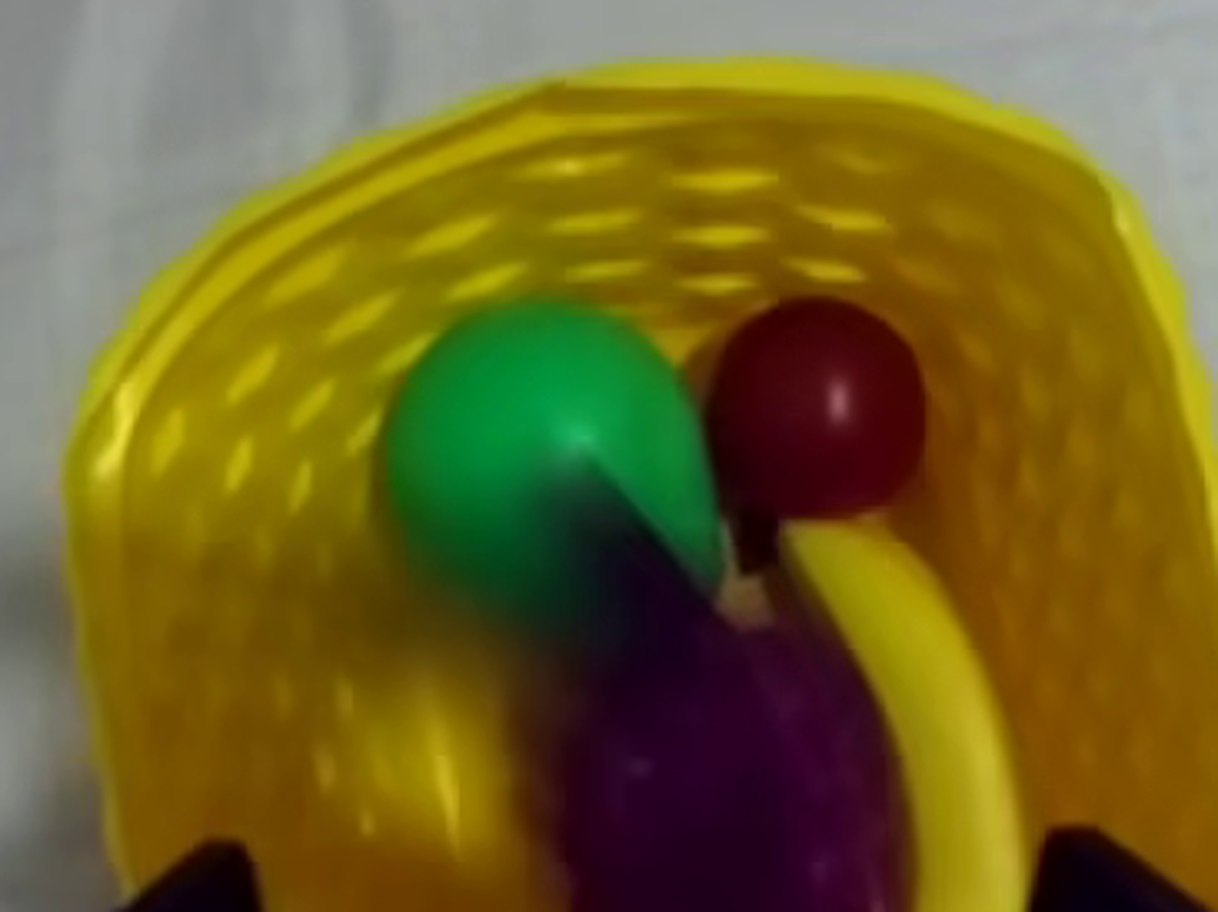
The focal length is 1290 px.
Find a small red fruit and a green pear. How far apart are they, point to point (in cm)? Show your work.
Small red fruit: at (816, 404), depth ≈ 25.7 cm
Green pear: at (514, 470), depth ≈ 24.1 cm
Difference across the image ≈ 6.1 cm
Depth difference = 25.7 − 24.1 = 1.6 cm
Straight-line distance = √(difference across the image² + depth difference²) = √(6.1² + 1.6²) = 6.3 cm
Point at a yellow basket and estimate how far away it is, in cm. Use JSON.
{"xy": [337, 221], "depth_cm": 21.5}
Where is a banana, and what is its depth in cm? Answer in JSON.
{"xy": [940, 737], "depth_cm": 25.8}
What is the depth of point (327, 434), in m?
0.251
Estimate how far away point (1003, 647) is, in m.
0.260
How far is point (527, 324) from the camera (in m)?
0.250
